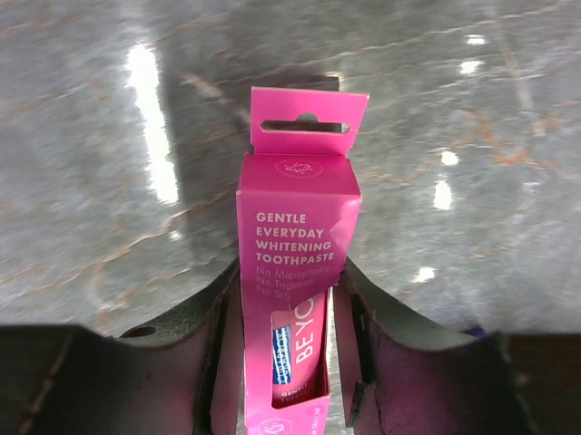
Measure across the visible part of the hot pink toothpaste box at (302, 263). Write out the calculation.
True span ≈ 3.4 cm
Edge pixels: (239, 259), (343, 266)
Apparent span = √((343 - 239)² + (266 - 259)²) = 104 px
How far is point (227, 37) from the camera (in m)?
0.109
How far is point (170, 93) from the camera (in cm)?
11.4
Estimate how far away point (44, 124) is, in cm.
11.2
